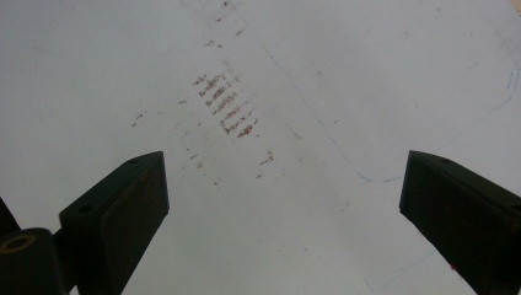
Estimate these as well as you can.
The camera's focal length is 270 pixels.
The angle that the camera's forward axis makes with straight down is 4 degrees.
